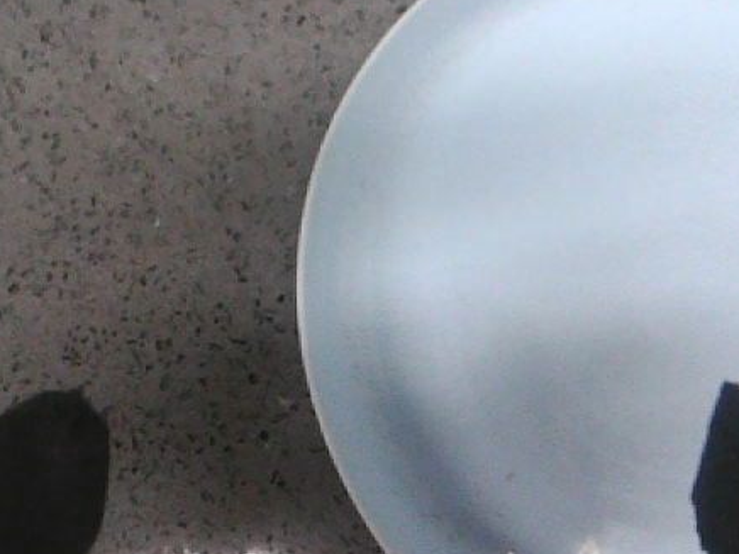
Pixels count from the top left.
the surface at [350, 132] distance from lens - 195 millimeters
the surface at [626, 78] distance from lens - 208 millimeters
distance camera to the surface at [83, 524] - 95 millimeters
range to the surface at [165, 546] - 192 millimeters
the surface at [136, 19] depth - 212 millimeters
